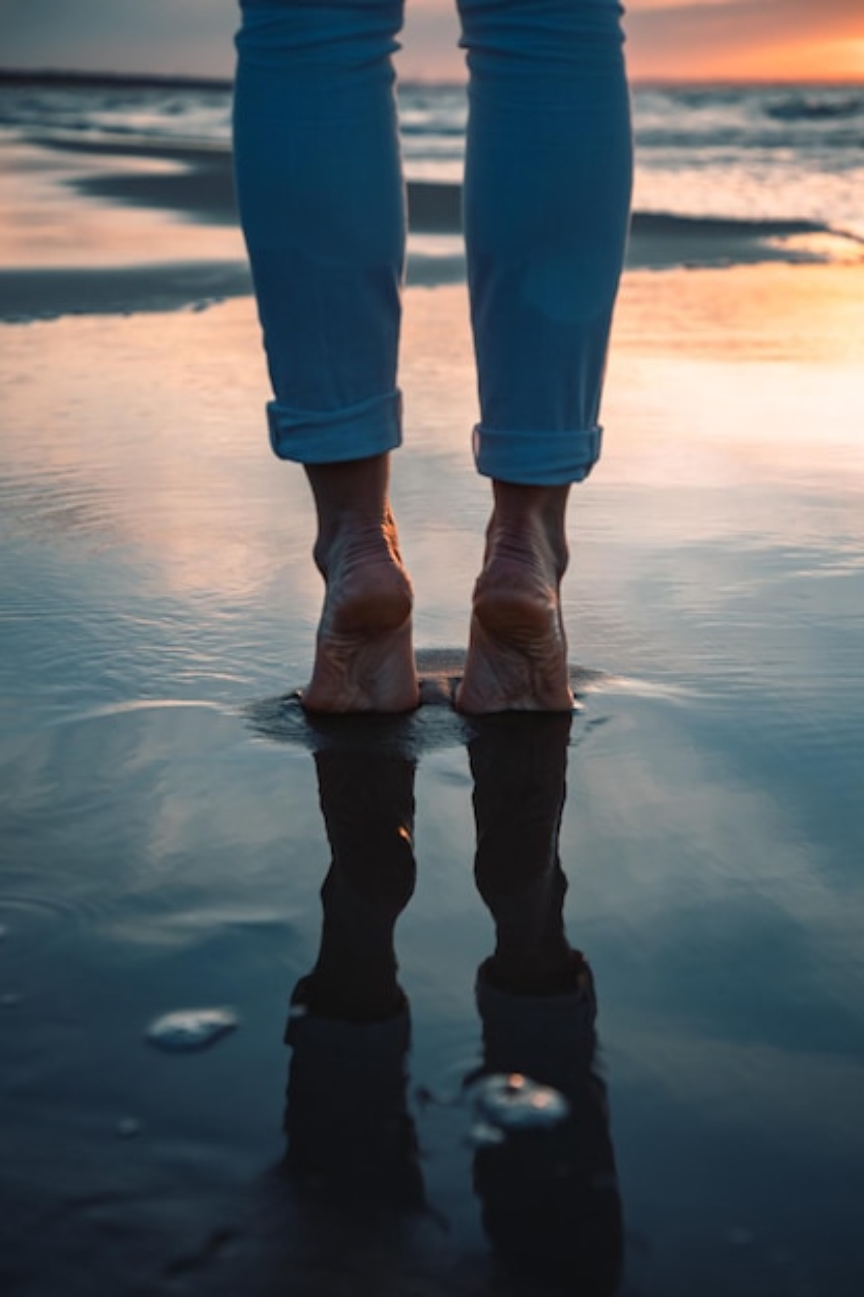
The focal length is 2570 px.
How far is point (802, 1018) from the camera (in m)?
1.868
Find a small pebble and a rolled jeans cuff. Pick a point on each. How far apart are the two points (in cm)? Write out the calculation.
Small pebble: at (519, 1103), depth ~ 177.1 cm
Rolled jeans cuff: at (336, 431), depth ~ 243.0 cm
Difference across the image ~ 54.0 cm
Depth difference = 243.0 - 177.1 = 65.9 cm
Straight-line distance = sqrt(difference across the image**2 + depth difference**2) = sqrt(54.0**2 + 65.9**2) = 85.2 cm
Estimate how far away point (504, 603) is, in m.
2.414
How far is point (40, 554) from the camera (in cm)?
294.7
